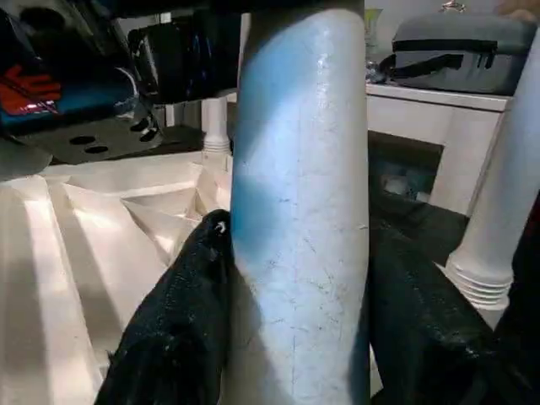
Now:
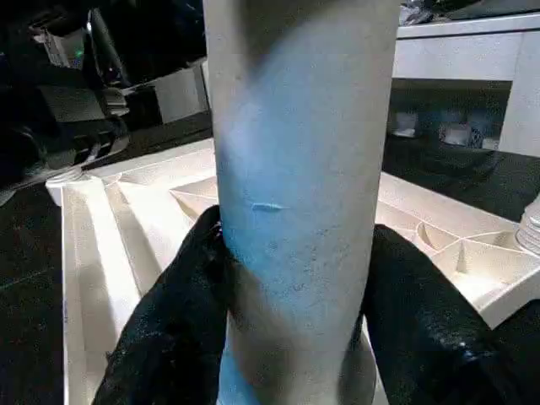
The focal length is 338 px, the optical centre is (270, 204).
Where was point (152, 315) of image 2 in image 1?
on the gripper
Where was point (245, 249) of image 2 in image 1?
[248, 244]
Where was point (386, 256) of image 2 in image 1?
on the gripper
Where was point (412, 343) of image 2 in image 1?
on the gripper
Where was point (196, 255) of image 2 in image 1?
on the gripper
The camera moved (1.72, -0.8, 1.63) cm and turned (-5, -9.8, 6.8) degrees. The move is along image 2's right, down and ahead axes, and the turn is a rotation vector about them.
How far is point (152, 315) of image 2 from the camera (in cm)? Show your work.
In image 1: it moves with the camera, so can't triangulate
Depth ≈ 6.8 cm
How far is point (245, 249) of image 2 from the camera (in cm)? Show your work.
In image 1: (248, 244)
Lens distortion: small
With the camera's turn undone = (248, 244) rotated by (5, 9.8, -6.8) degrees = (309, 213)
Disparity in x = 309 - 245 = 64 px
Pixels from centre = 309 - 270 = 39 px
Depth = (focal length · move right - pixels from centre · move ahead) / disparity = (338 · 1.72 - 39 · 1.63) / 64 = (581.36 - 63.57) / 64 = 517.79 / 64 = 8.1 cm
